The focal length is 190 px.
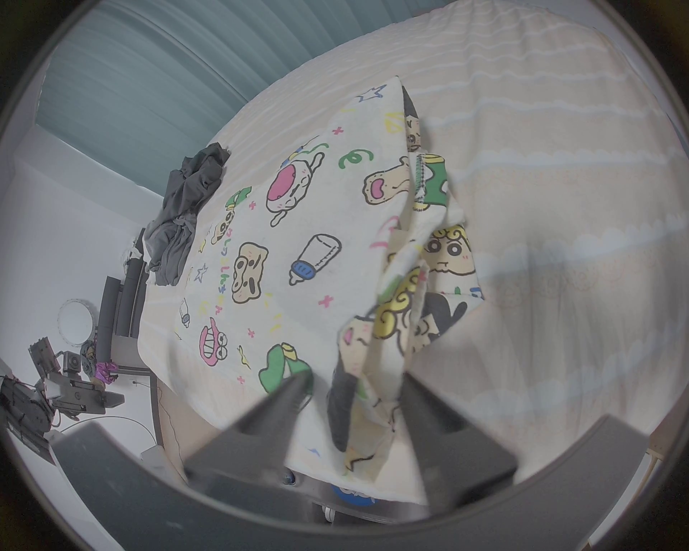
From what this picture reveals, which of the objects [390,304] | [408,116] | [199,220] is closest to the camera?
[390,304]

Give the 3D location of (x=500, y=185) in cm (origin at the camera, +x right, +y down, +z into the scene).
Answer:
(10.7, -6.2, 9.6)

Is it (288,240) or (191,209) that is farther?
(191,209)

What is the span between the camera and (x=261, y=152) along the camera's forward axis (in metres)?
0.303

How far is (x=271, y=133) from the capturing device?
1.051 ft

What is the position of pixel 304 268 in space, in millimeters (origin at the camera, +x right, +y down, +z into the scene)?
(-23, -4, 108)

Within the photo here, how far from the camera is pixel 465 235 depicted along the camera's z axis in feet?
0.323

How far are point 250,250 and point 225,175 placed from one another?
411 millimetres

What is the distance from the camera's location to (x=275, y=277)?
119 mm

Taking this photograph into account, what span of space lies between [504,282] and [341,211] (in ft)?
0.335

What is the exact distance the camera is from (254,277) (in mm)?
130

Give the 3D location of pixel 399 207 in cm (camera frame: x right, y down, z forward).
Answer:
(2.7, -3.4, 8.7)

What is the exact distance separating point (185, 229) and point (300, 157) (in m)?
0.420

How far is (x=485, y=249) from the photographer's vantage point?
0.093m

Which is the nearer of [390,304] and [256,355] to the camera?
[390,304]

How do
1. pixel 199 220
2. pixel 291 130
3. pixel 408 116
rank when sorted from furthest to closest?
1. pixel 199 220
2. pixel 291 130
3. pixel 408 116

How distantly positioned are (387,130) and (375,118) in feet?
0.049

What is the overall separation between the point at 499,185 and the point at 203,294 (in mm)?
268

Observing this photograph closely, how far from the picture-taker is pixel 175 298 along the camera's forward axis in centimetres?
32.2

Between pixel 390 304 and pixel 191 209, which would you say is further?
pixel 191 209

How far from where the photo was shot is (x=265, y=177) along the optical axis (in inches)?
9.82

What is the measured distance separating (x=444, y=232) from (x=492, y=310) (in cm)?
5.3

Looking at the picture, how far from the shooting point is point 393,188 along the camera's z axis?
0.094 meters
